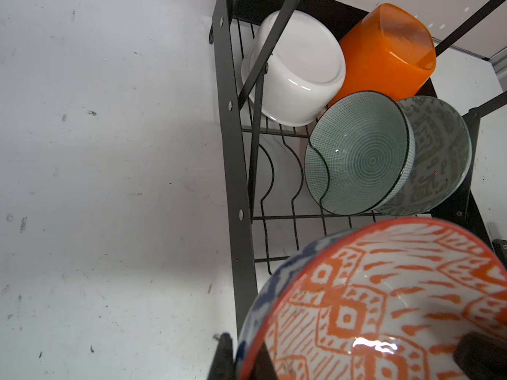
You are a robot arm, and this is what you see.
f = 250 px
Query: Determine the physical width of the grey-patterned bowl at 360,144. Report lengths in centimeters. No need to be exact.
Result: Approx. 11cm.
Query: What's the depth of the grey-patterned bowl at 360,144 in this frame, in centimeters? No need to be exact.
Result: Approx. 25cm.
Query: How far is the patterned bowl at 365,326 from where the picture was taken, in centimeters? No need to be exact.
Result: Approx. 13cm.
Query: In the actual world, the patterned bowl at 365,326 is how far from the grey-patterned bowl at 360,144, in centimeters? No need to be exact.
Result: Approx. 17cm.
